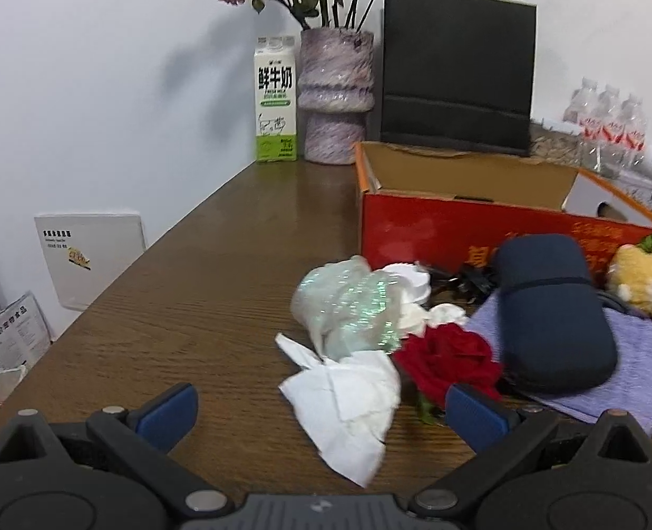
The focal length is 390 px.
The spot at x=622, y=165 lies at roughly 23.4 inches from the camera.
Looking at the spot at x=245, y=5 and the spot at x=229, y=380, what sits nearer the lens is the spot at x=229, y=380.
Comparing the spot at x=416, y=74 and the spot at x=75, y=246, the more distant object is the spot at x=75, y=246.
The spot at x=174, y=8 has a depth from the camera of 26.3 inches.
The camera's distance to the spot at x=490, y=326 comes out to 9.2 inches.
